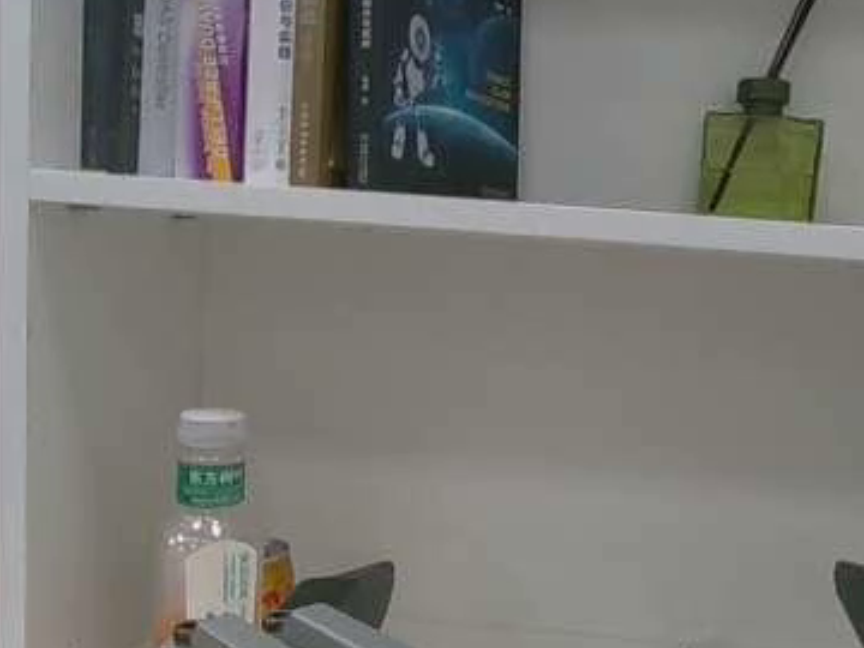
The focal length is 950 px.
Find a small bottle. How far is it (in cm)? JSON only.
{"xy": [759, 152], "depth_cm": 70.5}
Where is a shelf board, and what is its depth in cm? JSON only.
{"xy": [61, 188], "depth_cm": 53.8}
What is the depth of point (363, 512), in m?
0.793
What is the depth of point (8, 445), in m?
0.554
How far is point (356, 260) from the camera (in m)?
0.769
